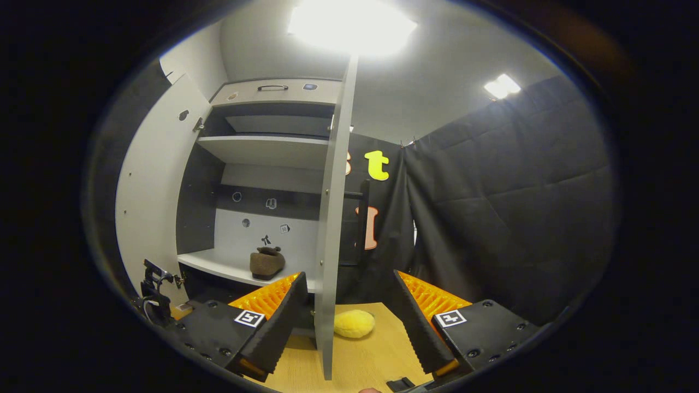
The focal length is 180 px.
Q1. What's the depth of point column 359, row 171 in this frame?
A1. 4.3 feet or so.

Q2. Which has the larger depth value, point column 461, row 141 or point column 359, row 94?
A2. My answer is point column 359, row 94.

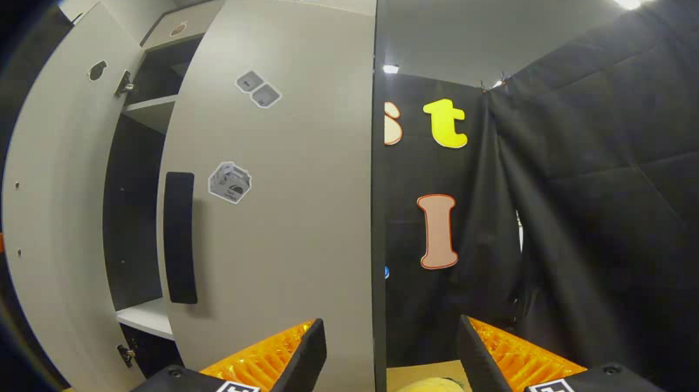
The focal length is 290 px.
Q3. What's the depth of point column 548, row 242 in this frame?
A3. 2.7 feet or so.

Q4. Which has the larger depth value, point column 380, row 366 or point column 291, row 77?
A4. My answer is point column 291, row 77.

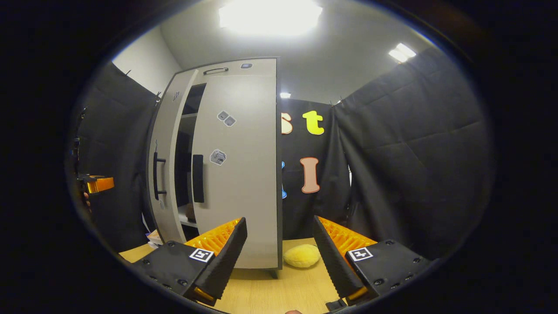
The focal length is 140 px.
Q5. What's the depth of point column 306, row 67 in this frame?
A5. 4.1 feet or so.

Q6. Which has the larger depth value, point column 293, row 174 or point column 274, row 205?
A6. My answer is point column 293, row 174.

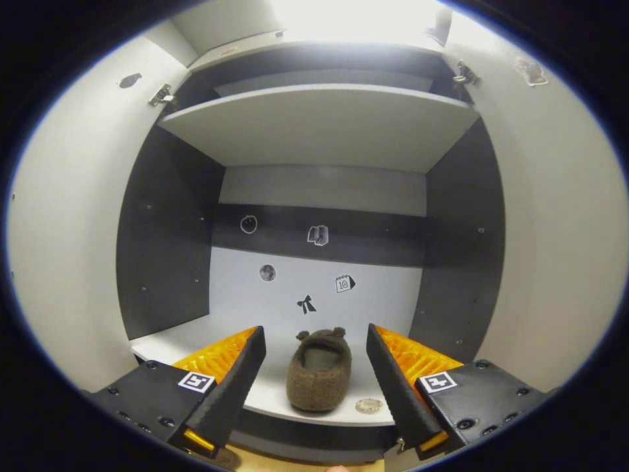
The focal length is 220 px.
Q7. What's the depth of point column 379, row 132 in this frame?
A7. 0.9 feet or so.

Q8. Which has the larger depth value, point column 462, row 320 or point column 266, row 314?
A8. My answer is point column 266, row 314.

